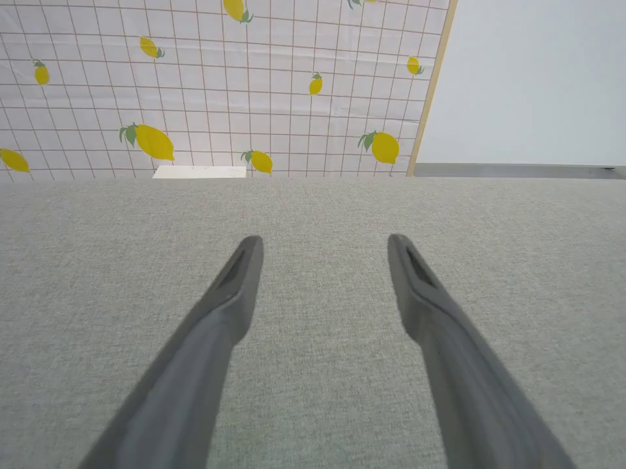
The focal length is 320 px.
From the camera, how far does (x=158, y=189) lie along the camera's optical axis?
29.8cm

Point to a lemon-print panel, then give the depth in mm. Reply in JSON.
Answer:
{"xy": [170, 84], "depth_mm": 681}

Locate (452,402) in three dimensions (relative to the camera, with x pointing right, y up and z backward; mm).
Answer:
(28, -34, -65)

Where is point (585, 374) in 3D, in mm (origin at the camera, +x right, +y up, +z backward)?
(142, -73, -162)

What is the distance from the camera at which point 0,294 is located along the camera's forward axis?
17.9cm

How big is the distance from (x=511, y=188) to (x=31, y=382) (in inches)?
16.68

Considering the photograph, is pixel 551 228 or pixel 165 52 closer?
pixel 551 228

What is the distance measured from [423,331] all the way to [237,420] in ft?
0.316

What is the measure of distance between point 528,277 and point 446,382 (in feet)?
0.635

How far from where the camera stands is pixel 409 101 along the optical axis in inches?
30.78

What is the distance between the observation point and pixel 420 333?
8.4 centimetres

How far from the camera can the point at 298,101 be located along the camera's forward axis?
744 mm

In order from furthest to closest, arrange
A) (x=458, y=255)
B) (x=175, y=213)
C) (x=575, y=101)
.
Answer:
1. (x=575, y=101)
2. (x=175, y=213)
3. (x=458, y=255)

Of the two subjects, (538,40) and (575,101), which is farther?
(575,101)

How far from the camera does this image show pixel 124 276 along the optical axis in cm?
19.5

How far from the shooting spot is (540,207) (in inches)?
12.27

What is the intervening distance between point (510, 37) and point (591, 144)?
0.603m

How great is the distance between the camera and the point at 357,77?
2.395 feet
